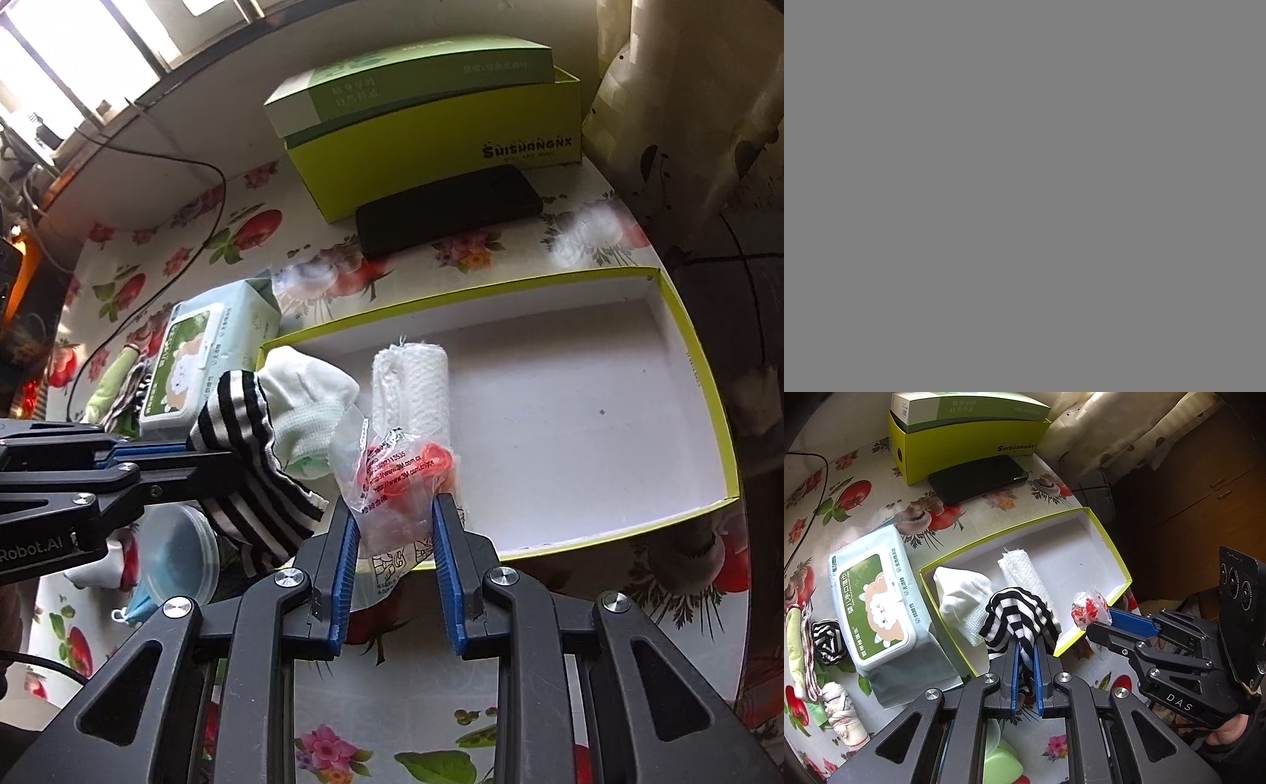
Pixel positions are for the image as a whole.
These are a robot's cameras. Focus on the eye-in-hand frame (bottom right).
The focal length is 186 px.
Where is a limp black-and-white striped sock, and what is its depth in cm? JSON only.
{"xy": [1019, 615], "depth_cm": 11.3}
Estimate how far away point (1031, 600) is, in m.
0.120
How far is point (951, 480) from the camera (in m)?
0.229
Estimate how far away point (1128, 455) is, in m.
0.513
